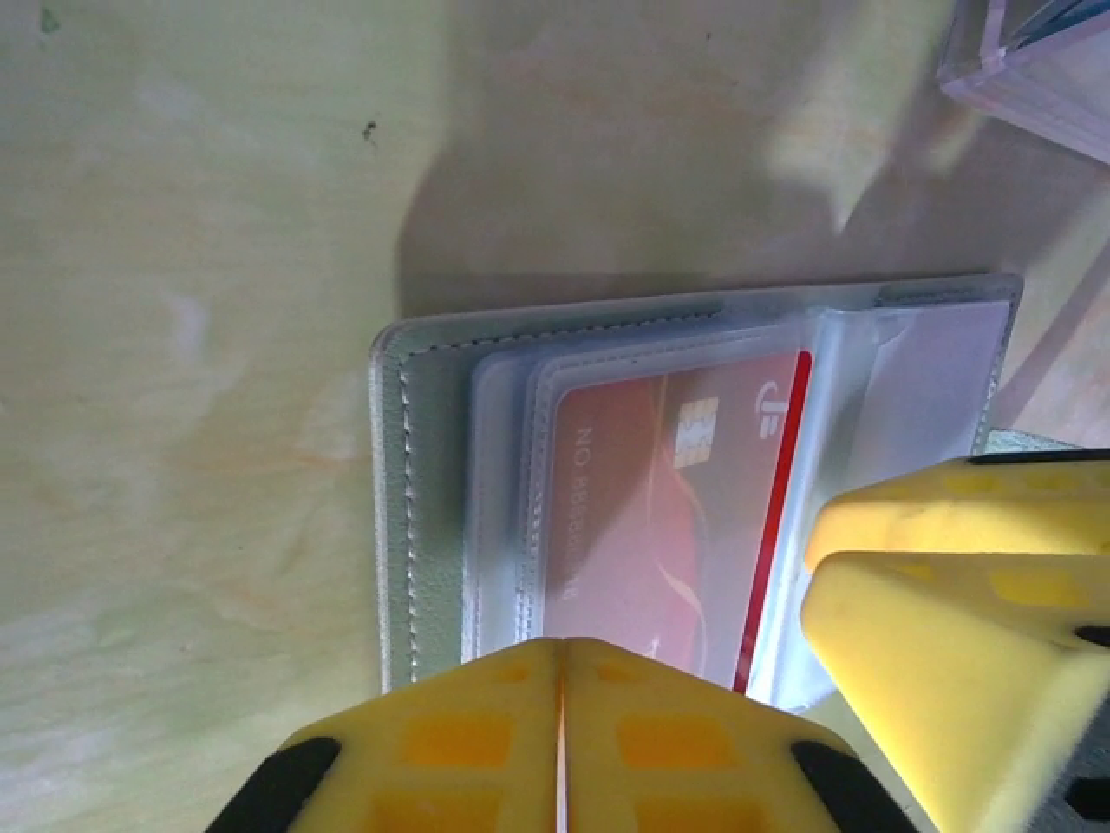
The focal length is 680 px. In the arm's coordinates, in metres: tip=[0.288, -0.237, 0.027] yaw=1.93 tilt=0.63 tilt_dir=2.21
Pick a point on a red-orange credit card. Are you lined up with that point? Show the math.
Red-orange credit card: at (668, 460)
Where the gripper would land if lowered vertically: (543, 611)
Gap right in the picture: about 0.022 m
Gap up in the picture: about 0.018 m
Picture right, in the arm's axes = (cos(yaw), sin(yaw)) = (cos(1.93), sin(1.93)) = (-0.352, 0.936)
Picture up, in the arm's axes = (-sin(yaw), cos(yaw)) = (-0.936, -0.352)
Move = gap right * picture right + gap up * picture up = 0.022 * (-0.352, 0.936) + 0.018 * (-0.936, -0.352) = (-0.025, 0.014) m
New position = tip + move = (0.288, -0.237) + (-0.025, 0.014) = (0.263, -0.223) m
Length of the move = sqrt((-0.025)^2 + 0.014^2) = 0.029 m
Lined up (within 0.02 m)? 0.029 >= 0.02, so no
